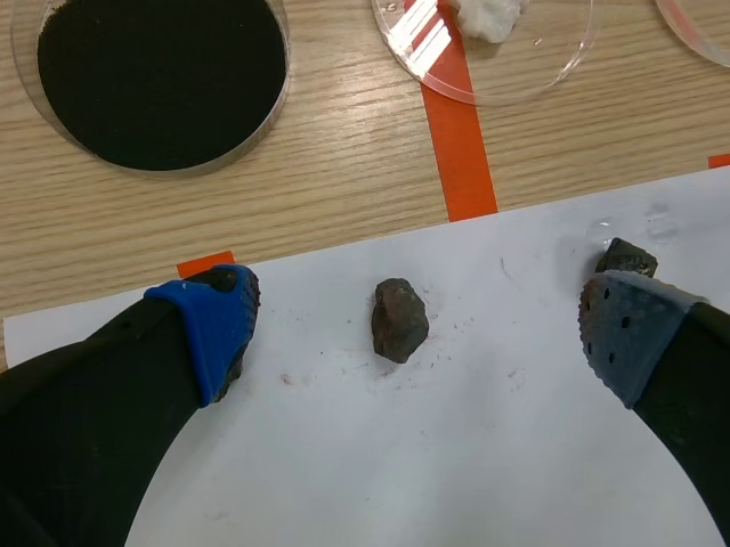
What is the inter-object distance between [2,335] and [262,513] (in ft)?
0.36

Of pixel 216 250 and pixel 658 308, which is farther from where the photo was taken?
pixel 216 250

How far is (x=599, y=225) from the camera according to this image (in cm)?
18.1

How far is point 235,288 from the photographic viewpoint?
0.11 m

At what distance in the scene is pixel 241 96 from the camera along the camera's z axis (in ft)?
0.51

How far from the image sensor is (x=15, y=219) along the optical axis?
0.15 metres

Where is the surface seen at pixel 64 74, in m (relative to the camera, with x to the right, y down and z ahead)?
(-0.103, -0.070, 0.150)

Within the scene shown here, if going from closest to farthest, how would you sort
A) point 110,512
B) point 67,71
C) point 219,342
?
point 110,512, point 219,342, point 67,71

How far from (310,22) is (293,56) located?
0.01 m

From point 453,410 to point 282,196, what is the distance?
10.4 centimetres

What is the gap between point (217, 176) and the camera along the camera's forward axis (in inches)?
6.33

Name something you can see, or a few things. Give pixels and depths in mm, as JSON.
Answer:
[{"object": "white paper", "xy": [456, 455], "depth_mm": 173}, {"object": "brown mineral", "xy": [400, 320], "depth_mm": 146}]

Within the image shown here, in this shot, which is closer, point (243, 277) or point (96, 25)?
point (243, 277)

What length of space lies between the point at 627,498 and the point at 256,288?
173mm

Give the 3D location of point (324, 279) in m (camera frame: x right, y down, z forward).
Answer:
(-0.016, -0.001, 0.166)

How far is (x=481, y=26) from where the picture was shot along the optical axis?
165mm

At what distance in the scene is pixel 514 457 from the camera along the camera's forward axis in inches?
6.94

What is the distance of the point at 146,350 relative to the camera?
3.08 inches
